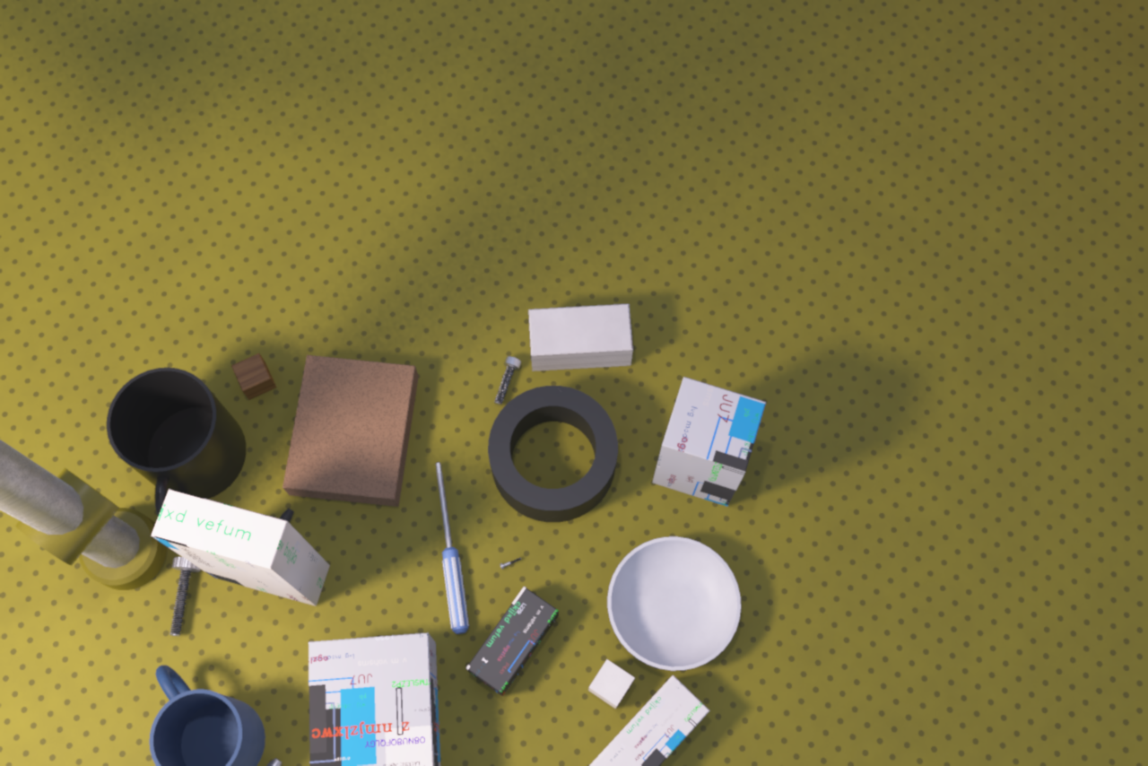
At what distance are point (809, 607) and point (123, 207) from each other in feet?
2.48

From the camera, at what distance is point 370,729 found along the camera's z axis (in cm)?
102.0

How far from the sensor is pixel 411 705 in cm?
102.7

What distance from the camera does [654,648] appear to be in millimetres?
1097

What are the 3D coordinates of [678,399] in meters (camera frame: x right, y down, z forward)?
(0.086, 0.014, 1.047)

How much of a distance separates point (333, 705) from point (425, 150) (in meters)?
0.55

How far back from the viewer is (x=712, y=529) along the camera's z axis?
44.87 inches

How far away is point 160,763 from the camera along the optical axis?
997mm

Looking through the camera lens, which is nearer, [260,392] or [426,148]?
[260,392]

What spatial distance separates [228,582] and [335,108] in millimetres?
483

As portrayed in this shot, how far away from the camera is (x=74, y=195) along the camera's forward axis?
1.24 m

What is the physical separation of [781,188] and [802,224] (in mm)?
43

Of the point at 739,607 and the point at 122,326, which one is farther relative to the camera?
the point at 122,326

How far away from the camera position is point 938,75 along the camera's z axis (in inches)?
50.83

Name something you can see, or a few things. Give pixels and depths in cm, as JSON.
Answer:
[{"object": "block", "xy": [611, 683], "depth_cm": 106.9}, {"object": "bolt", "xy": [181, 592], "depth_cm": 110.4}]

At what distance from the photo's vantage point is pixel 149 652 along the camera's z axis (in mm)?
1102

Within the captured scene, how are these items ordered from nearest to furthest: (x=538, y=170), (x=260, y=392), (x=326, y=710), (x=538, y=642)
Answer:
(x=326, y=710) < (x=538, y=642) < (x=260, y=392) < (x=538, y=170)

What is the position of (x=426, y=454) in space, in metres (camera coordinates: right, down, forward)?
(-0.135, 0.065, 1.161)
